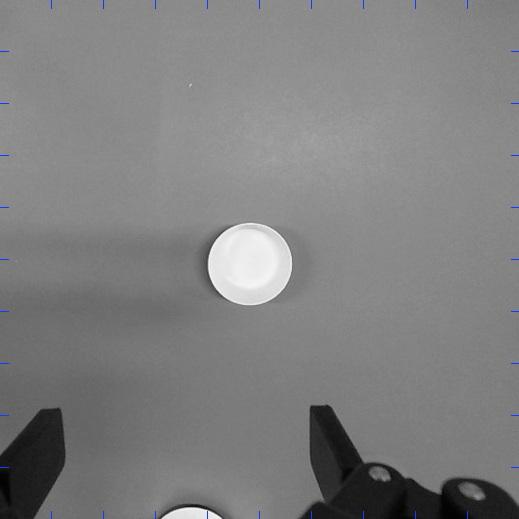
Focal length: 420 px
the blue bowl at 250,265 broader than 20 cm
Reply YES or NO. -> NO
